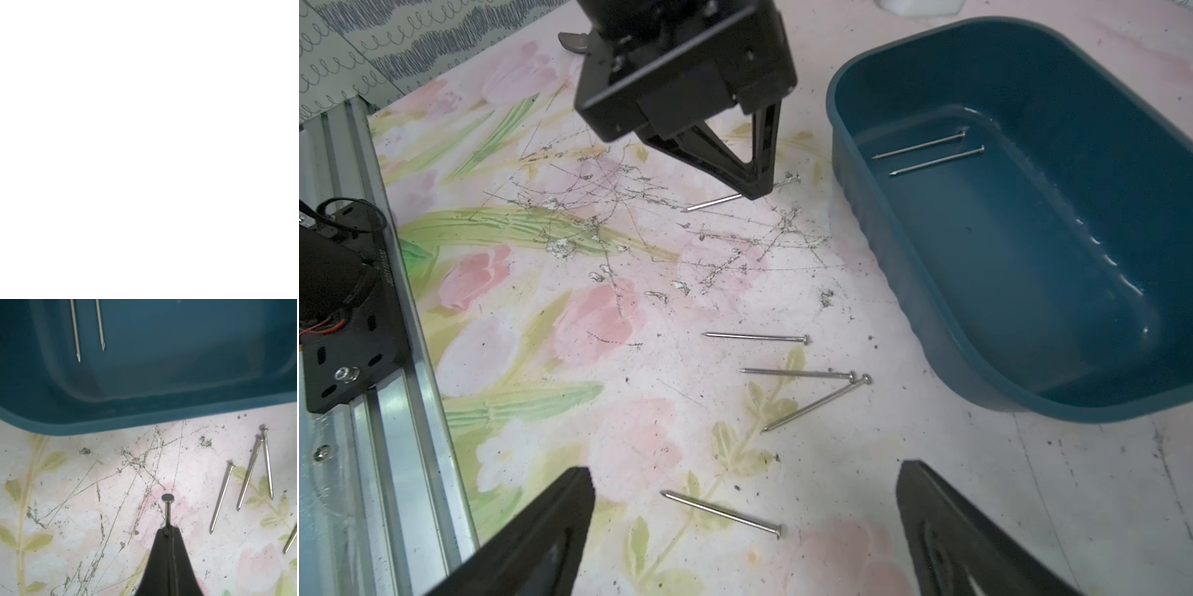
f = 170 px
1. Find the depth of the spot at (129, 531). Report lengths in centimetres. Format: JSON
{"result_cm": 17.5}
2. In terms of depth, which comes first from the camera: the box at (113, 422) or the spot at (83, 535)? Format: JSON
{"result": "box at (113, 422)"}
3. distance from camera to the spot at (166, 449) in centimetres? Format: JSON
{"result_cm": 15.7}
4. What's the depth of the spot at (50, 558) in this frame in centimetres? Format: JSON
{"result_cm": 18.2}
